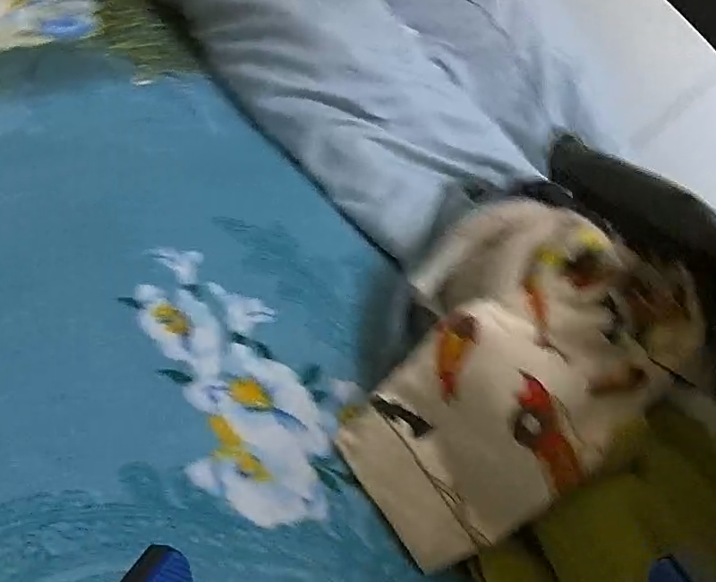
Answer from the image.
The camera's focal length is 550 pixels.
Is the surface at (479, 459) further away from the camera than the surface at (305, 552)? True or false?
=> True
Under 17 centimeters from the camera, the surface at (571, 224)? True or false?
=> False
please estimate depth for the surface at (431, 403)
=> 31.7 centimeters
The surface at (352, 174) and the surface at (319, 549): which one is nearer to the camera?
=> The surface at (319, 549)
